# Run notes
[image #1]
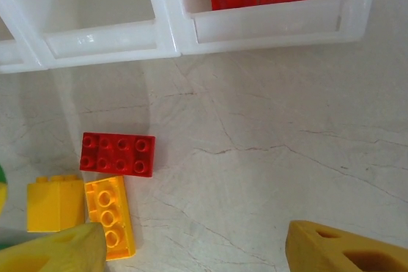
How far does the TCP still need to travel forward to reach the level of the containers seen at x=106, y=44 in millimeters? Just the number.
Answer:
156
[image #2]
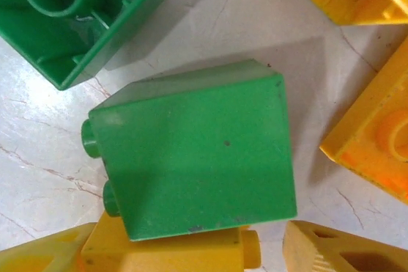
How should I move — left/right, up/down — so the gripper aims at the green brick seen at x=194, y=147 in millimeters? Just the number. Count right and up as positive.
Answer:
(-1, 44)
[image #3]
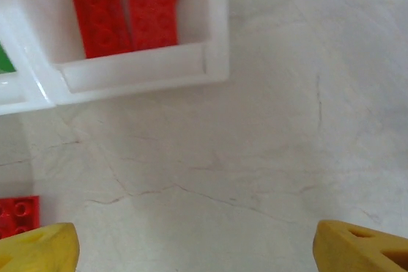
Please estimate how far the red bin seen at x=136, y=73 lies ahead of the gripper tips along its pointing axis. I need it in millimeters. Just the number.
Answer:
114
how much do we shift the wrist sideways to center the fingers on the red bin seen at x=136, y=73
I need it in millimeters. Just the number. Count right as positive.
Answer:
-37
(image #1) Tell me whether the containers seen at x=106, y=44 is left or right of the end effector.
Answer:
left
